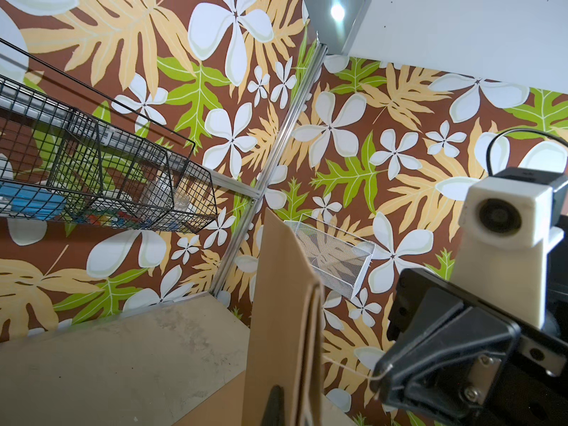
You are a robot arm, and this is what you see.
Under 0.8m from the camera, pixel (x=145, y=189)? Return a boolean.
True
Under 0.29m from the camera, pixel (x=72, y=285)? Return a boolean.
False
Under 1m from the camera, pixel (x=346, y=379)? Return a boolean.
True
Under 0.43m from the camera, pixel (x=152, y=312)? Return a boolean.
False
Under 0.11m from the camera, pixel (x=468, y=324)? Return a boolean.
False
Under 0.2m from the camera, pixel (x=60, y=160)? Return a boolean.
False
